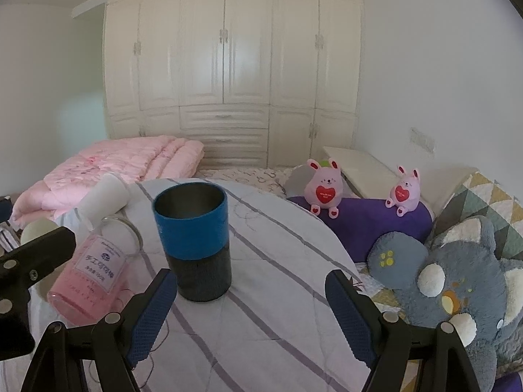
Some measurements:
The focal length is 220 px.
[request] How broad is the blue-and-black cup seen at (192, 243)?
[reply] About 5.9 cm
[request] closest to cam between the blue-and-black cup seen at (192, 243) and the round table seen at (272, 292)?
[reply] The blue-and-black cup
[request] How far from the cream wardrobe seen at (232, 70) is the round table seen at (272, 292)?
[reply] About 186.2 cm
[request] Please compare the cream wardrobe seen at (232, 70) and the purple cushion seen at (374, 223) and say which is nearer to the camera.
[reply] The purple cushion
